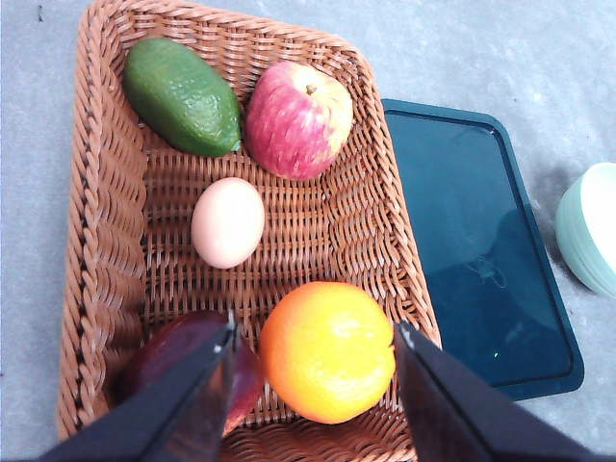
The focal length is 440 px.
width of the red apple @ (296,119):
2.7 inches.
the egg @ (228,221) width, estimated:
1.7 inches.
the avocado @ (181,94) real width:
2.2 inches.
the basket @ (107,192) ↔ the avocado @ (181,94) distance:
3.0 inches.
